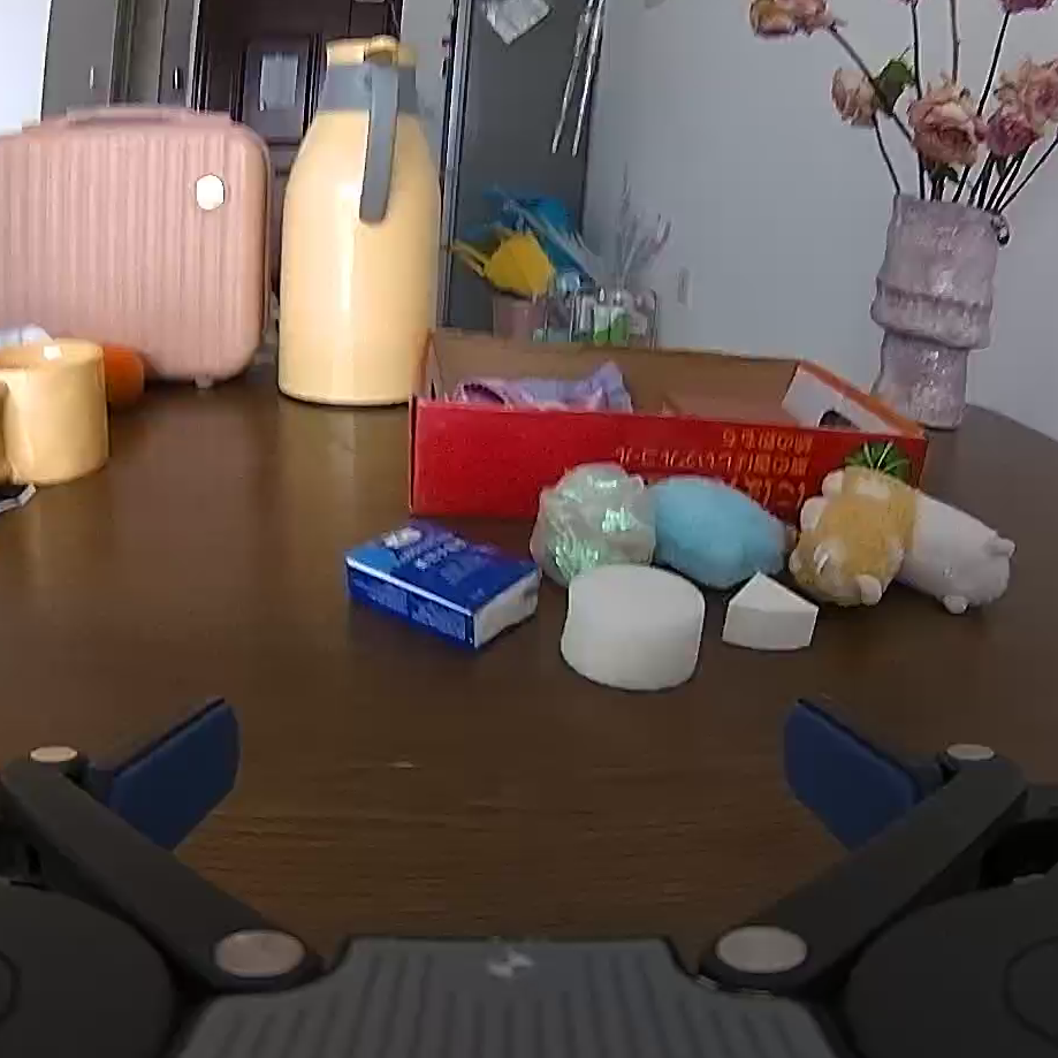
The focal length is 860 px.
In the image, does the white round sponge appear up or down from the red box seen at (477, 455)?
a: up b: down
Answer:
b
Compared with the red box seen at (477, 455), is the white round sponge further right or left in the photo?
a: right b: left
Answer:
a
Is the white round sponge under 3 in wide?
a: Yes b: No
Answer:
a
